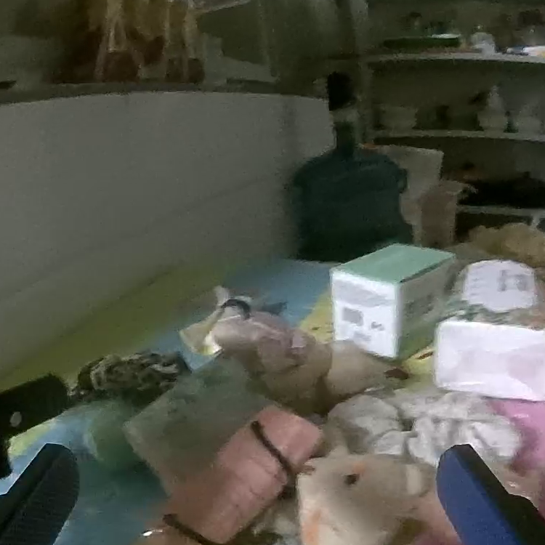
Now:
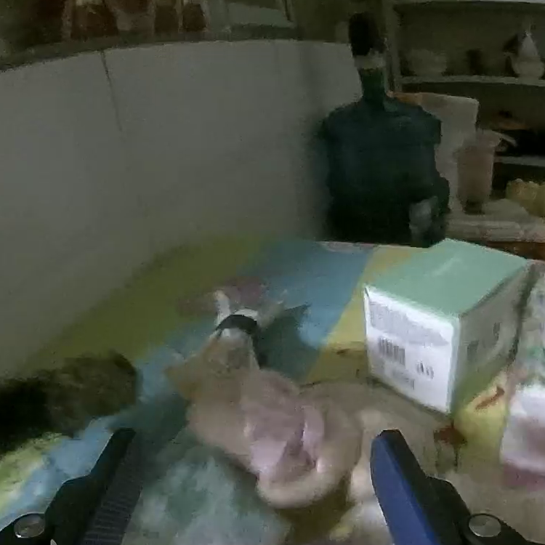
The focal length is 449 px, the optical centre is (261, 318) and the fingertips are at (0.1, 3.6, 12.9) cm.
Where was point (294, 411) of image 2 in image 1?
[286, 331]
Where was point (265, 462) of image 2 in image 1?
[267, 359]
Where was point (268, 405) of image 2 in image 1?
[267, 325]
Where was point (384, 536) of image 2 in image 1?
[352, 414]
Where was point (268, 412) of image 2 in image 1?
[268, 328]
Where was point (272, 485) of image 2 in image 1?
[272, 376]
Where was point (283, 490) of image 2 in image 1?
[279, 380]
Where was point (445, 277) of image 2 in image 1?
[391, 262]
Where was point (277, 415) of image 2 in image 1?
[274, 331]
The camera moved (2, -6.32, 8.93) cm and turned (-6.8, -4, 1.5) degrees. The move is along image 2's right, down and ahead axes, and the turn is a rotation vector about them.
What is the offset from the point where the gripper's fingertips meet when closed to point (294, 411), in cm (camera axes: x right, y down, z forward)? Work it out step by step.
Match in image 1: (286, 331)
Lens distortion: small
With the camera's turn undone = (286, 331) rotated by (6.8, 4, -1.5) degrees = (317, 276)
Shift in y = 276 - 411 = -135 px
Pixels from centre = 276 - 318 = -42 px
Depth = (focal length × move down - pixels from centre × move ahead) / shift = (449 × (-6.32) - (-42) × 8.93) / (-135) = (-2837.68 - (-375.06)) / (-135) = -2462.62 / (-135) = 18.2 cm
Right of the camera = (x - centre x) × depth / focal length = (294 - 261) × 18.2 / 449 = 1.3 cm
Down from the camera = (y - centre y) × depth / focal length = (411 - 318) × 18.2 / 449 = 3.8 cm
From the fingertips = (right, down, depth) - fingertips = (1.3, 3.8, 18.2) - (0.1, 3.6, 12.9) = (1.2, 0.2, 5.3) cm
Is that point where the fingertips would close? no
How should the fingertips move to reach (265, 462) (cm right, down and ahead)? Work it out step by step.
Match in image 1: (267, 359)
Lens distortion: small
With the camera's turn undone = (267, 359) rotated by (6.8, 4, -1.5) degrees = (299, 305)
Shift in y = 305 - 462 = -157 px
Pixels from centre = 305 - 318 = -13 px
Depth = (focal length × move down - pixels from centre × move ahead) / shift = (449 × (-6.32) - (-13) × 8.93) / (-157) = (-2837.68 - (-116.09)) / (-157) = -2721.59 / (-157) = 17.3 cm
Right of the camera ≈ 0.1 cm
Down from the camera ≈ 5.8 cm
From the fingertips = (right, down, depth) - fingertips = (0.1, 5.8, 17.3) - (0.1, 3.6, 12.9) = (0.0, 2.2, 4.4) cm
Is that point where the fingertips would close? no
